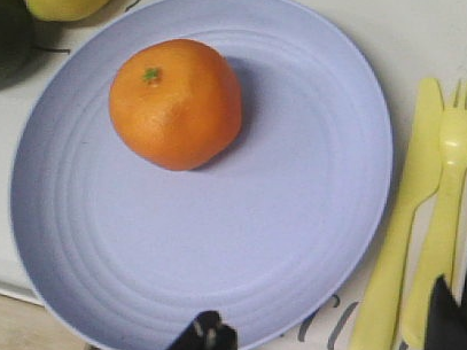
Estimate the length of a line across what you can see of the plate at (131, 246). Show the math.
Actual size ≈ 21.9 cm
Opposite edges: (12, 189), (391, 155)
Apparent size = √((391 − 12)² + (189 − 155)²) = 381 px
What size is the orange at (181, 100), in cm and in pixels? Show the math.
Actual size ≈ 7.0 cm
Opposite edges: (124, 142), (229, 65)
Apparent size = √((229 − 124)² + (142 − 65)²) = 130 px
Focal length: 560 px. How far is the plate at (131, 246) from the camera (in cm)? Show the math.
Distance = focal length × actual size ÷ apparent size = 560 × 21.9 ÷ 381 = 32.2 cm
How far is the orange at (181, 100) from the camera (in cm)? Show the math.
Distance = focal length × actual size ÷ apparent size = 560 × 7.0 ÷ 130 = 30.2 cm
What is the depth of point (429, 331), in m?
0.104
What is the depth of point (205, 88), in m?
0.296
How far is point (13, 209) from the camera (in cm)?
32.5
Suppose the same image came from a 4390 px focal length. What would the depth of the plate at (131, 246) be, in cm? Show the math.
Distance = focal length × actual size ÷ apparent size = 4390 × 21.9 ÷ 381 = 252.3 cm
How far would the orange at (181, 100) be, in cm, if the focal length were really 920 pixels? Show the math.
Distance = focal length × actual size ÷ apparent size = 920 × 7.0 ÷ 130 = 49.5 cm
